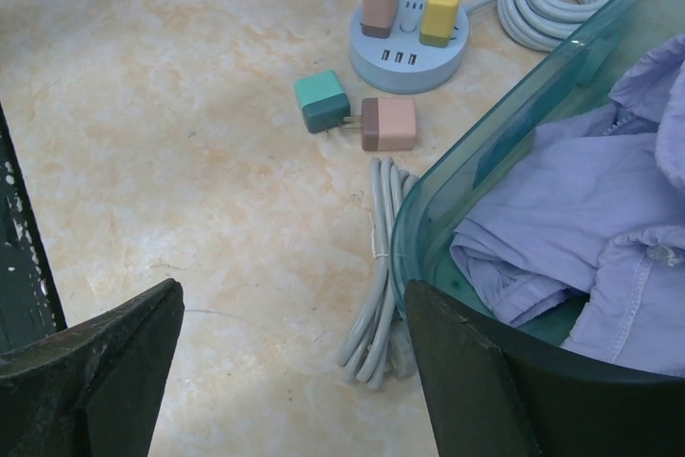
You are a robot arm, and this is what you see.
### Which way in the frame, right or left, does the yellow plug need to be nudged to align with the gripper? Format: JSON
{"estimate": "left"}

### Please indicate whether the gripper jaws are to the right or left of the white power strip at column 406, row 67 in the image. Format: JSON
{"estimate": "left"}

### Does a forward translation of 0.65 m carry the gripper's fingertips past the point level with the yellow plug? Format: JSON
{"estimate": true}

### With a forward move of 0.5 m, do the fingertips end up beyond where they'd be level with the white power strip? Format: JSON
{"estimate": true}

